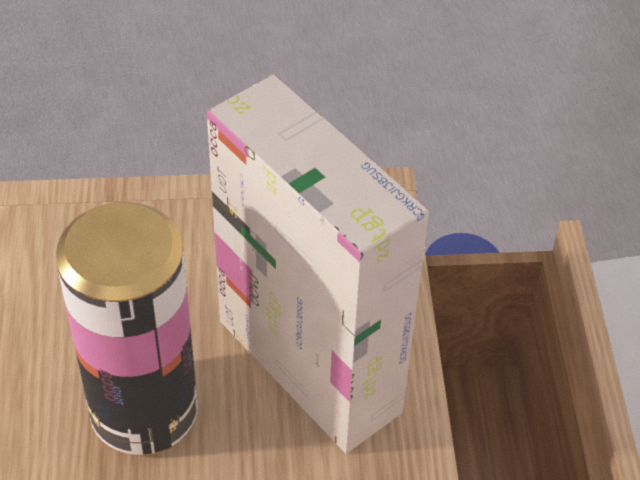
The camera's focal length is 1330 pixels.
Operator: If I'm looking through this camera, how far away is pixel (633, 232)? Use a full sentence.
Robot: As far as I can tell, pixel (633, 232) is 2.1 metres from the camera.
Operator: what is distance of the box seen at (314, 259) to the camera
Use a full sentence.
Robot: The range from the camera to the box seen at (314, 259) is 0.6 metres.
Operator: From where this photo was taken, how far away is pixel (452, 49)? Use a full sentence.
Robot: Pixel (452, 49) is at a depth of 2.3 metres.
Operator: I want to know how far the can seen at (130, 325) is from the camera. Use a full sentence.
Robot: Looking through the camera, the can seen at (130, 325) is about 0.6 metres away.
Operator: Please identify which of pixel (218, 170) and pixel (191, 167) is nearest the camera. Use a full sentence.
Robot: Depth-wise, of pixel (218, 170) and pixel (191, 167), the nearer is pixel (218, 170).
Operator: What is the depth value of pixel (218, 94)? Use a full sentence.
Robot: Relative to the camera, pixel (218, 94) sits at a depth of 2.2 metres.
